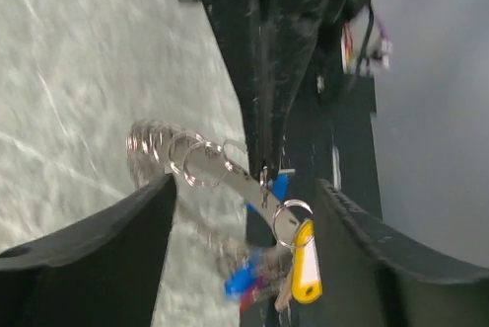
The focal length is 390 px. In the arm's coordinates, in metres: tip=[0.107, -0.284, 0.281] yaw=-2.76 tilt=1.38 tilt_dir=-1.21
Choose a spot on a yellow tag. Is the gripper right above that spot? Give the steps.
Yellow tag: at (306, 275)
Spot straight below the gripper: (224, 286)
Gap right in the image ≈ 0.038 m
Gap up in the image ≈ -0.021 m (measured in the arm's xy plane; from this camera angle, the point appears above the landing spot)
Image right, in the arm's axes = (cos(yaw), sin(yaw)) = (cos(-2.76), sin(-2.76)) = (-0.928, -0.372)
Image up, in the arm's axes = (-sin(yaw), cos(yaw)) = (0.372, -0.928)
Move = gap right · image right + gap up · image up = 0.038 · (-0.928, -0.372) + (-0.021) · (0.372, -0.928) = (-0.043, 0.005) m
New position = tip + move = (0.107, -0.284) + (-0.043, 0.005) = (0.064, -0.279) m
Distance to move = √((-0.043)² + 0.005²) = 0.043 m
Lined up (within 0.02 m)? 0.043 ≥ 0.02, so no
